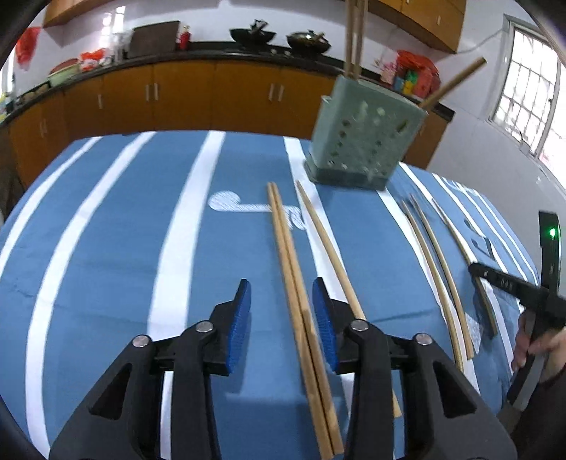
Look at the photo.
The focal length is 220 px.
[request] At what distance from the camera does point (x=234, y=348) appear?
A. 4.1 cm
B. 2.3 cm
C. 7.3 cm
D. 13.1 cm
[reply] C.
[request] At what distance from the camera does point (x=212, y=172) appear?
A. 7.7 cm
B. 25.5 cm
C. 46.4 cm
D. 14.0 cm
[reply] B.
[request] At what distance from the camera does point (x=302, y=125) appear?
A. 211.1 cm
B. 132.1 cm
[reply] B.
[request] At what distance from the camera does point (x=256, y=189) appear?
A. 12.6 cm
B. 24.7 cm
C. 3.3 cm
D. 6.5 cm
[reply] B.
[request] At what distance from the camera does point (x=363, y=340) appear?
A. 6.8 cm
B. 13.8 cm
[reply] A.
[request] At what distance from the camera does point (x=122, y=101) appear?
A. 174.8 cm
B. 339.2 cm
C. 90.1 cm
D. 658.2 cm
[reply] C.
